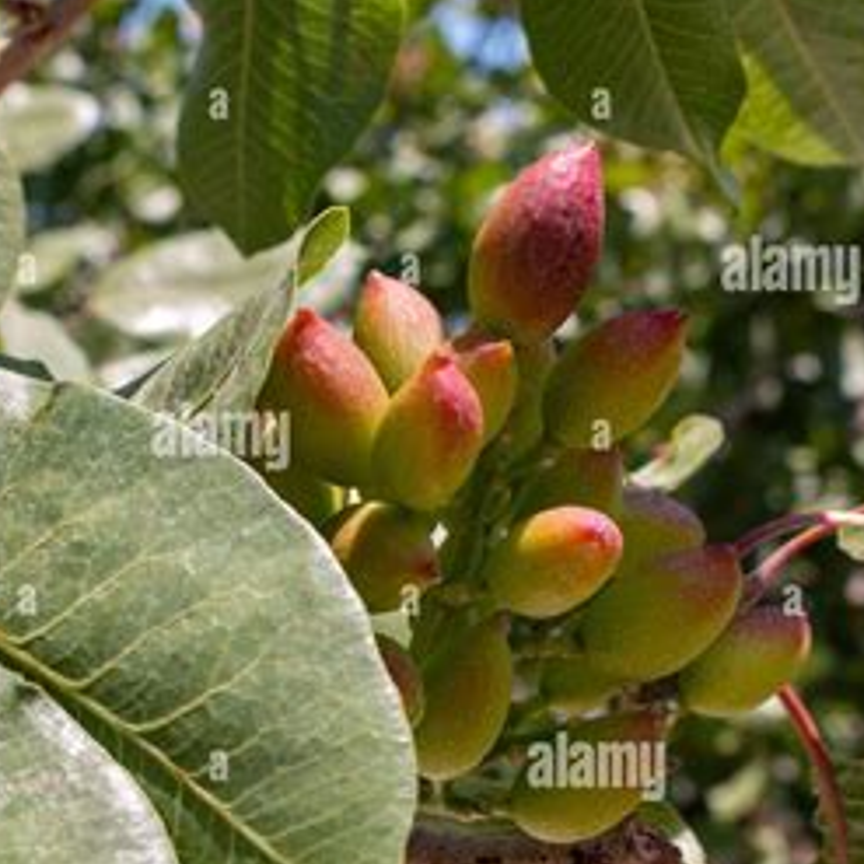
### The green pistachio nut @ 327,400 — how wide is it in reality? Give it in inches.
0.5

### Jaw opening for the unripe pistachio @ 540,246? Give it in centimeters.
1.3

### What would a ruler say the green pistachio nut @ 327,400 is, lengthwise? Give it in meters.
0.020

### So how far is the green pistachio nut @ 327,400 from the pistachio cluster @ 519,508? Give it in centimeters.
3.2

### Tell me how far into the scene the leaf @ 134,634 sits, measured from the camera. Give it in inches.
13.0

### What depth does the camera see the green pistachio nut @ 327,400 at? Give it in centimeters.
35.8

